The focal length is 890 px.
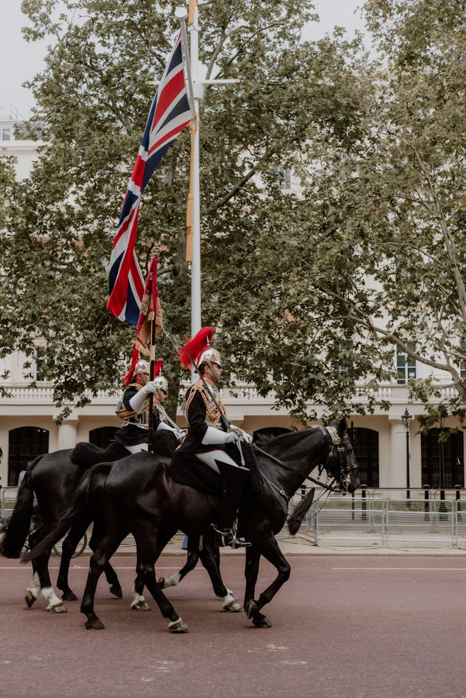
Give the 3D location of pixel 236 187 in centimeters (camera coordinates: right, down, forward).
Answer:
(9, -431, 2362)

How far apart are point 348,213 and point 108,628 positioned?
15.1 m

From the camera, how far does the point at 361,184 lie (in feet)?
71.6

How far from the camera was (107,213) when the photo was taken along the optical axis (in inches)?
899

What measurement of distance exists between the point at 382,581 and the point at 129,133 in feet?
46.5

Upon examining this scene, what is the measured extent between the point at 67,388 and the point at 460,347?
10.5m

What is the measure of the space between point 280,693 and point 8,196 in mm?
18994

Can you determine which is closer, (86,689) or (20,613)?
(86,689)

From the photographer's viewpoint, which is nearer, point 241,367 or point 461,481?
point 241,367

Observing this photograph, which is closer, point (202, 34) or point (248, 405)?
point (202, 34)

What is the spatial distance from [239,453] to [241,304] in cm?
1244

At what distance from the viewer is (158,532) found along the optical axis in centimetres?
1066

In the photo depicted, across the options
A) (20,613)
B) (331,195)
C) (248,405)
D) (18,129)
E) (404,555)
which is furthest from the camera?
(248,405)

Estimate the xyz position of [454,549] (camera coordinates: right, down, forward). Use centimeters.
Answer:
(484, 440, 1942)

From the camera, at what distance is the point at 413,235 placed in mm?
23016

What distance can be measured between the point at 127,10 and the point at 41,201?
5.52m

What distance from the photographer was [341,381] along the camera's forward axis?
21.5 m

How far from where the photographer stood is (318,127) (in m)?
23.6

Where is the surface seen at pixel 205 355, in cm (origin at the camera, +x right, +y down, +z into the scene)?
(-30, 7, 955)

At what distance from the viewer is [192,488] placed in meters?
9.26

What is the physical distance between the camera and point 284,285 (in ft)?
68.3

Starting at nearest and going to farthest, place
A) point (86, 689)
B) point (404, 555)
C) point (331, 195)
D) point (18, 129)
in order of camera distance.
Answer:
1. point (86, 689)
2. point (404, 555)
3. point (331, 195)
4. point (18, 129)

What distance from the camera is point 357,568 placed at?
619 inches
